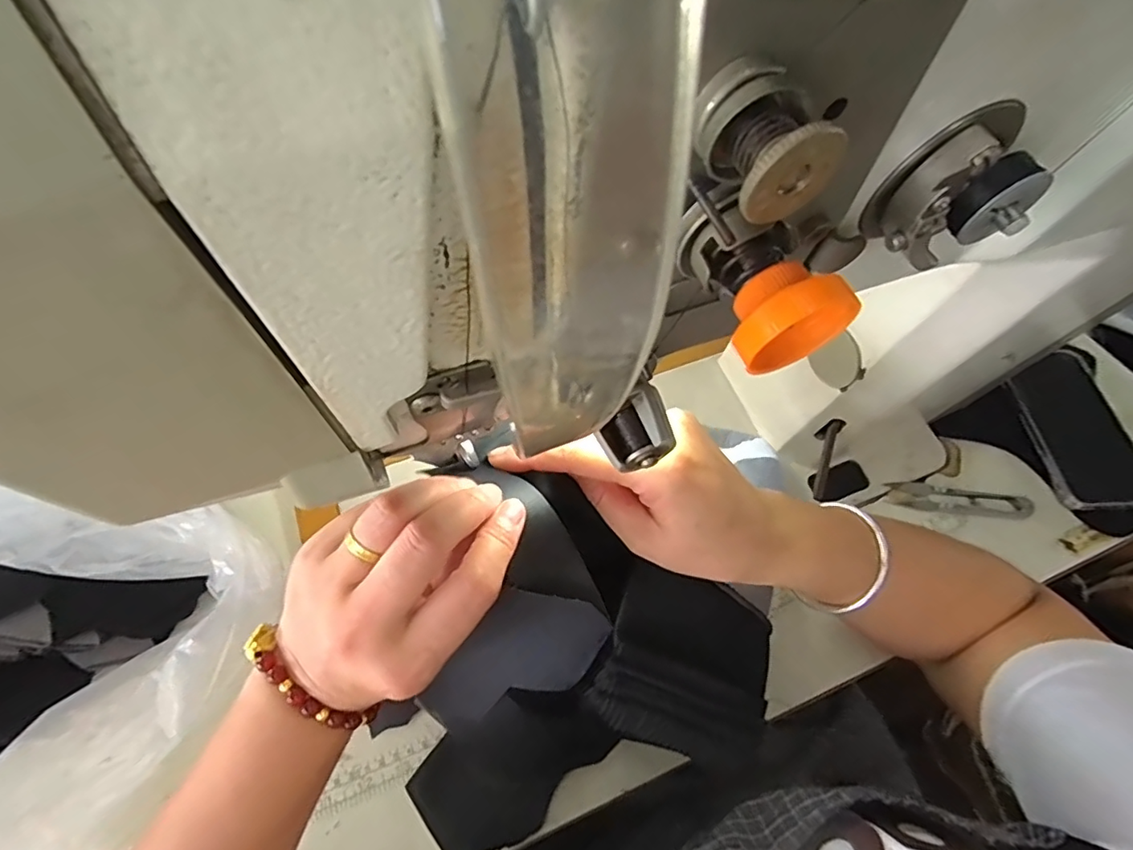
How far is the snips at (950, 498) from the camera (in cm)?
46.8
